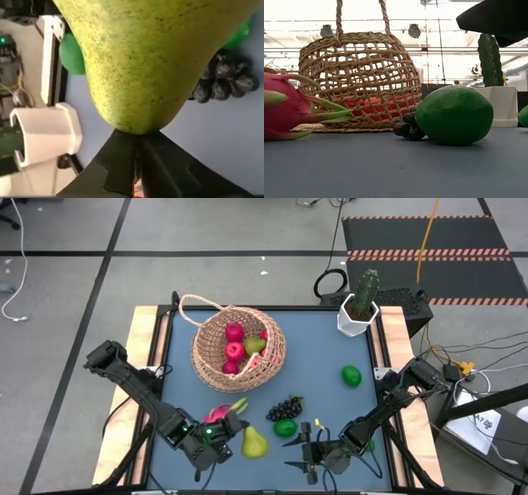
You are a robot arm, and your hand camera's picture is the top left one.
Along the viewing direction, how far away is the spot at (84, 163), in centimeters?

71.1 cm

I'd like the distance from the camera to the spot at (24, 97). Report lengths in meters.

4.595 m

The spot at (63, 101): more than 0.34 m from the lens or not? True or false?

true

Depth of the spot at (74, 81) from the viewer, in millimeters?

663 mm

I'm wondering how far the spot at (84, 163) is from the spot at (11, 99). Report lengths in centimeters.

446.5 cm

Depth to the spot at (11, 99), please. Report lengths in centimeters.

473.6 cm

